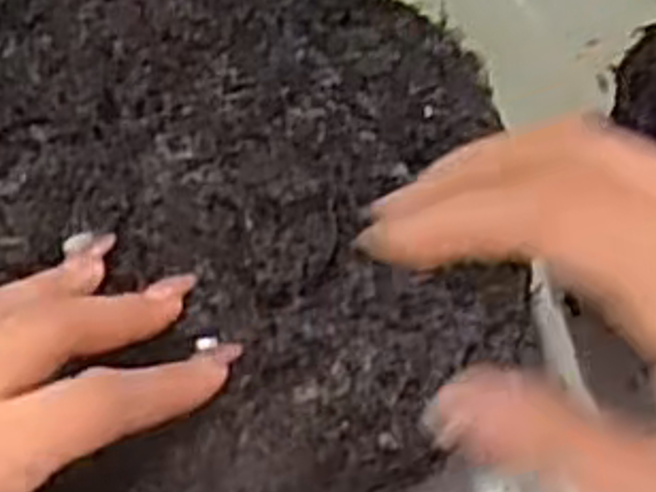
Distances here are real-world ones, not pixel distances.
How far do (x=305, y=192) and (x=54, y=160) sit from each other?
0.263 feet

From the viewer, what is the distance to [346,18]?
1.431 ft

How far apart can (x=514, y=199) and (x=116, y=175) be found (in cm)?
15.6

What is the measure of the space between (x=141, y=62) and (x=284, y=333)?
105 millimetres

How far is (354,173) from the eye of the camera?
42.1 cm

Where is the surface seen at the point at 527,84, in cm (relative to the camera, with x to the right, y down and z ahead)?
(7.5, -6.1, 50.9)

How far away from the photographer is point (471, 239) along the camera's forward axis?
314 millimetres

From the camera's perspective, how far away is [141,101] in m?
0.43

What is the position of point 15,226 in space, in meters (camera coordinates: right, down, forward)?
(-0.097, -0.006, 0.408)

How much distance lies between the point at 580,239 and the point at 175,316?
137 millimetres

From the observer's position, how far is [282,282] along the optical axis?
0.40 meters

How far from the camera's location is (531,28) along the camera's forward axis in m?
0.53

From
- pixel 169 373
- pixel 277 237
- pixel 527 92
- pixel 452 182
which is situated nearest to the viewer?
pixel 452 182

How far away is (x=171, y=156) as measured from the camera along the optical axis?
0.42m

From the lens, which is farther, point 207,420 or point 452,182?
point 207,420

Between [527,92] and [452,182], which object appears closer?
[452,182]

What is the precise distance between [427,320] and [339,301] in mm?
27

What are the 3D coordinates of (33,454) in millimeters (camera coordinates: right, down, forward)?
(-72, 51, 319)

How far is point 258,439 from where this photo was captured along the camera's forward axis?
36.4 cm

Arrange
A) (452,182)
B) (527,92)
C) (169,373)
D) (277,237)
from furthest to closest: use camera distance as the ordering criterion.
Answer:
(527,92), (277,237), (169,373), (452,182)

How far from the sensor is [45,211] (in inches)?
16.20

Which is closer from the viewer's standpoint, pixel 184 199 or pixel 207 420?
pixel 207 420

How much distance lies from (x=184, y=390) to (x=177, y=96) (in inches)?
4.39
